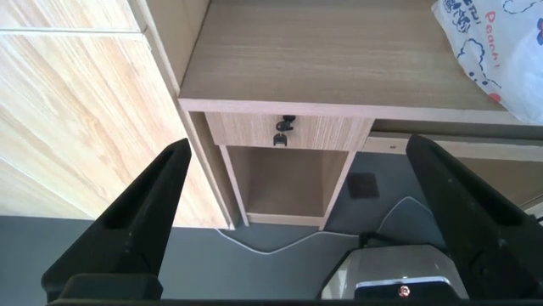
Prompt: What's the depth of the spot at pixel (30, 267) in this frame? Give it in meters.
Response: 1.023 meters

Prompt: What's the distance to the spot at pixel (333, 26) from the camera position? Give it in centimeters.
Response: 54.0 centimeters

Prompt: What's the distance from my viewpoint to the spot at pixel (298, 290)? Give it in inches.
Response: 37.9 inches

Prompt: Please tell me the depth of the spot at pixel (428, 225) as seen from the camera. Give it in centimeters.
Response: 107.6 centimeters

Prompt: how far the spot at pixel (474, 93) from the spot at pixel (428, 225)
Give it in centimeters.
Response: 77.1 centimeters

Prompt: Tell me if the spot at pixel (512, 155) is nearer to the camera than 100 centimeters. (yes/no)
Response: yes

